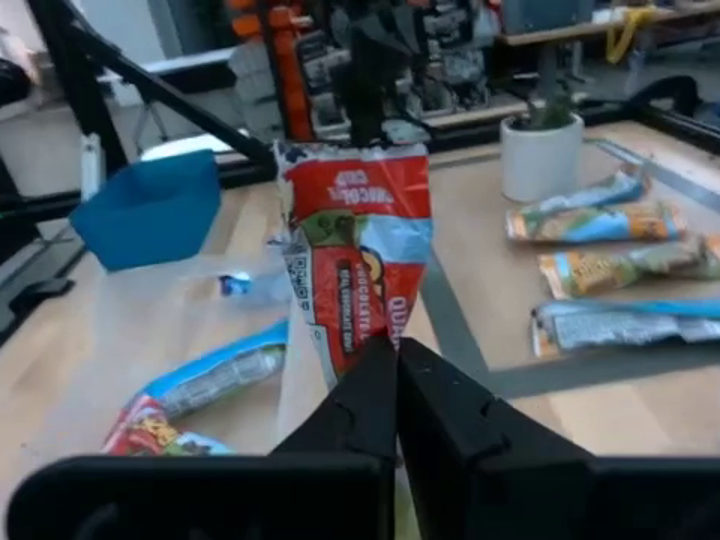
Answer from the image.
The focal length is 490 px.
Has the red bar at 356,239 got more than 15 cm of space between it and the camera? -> Nope.
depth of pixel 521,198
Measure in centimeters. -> 49.9 cm.
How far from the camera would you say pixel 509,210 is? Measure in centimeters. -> 45.7 cm.
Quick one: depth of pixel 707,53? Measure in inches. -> 150.9 in.
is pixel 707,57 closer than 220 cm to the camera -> Nope.
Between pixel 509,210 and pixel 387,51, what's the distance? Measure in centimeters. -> 18.3 cm.
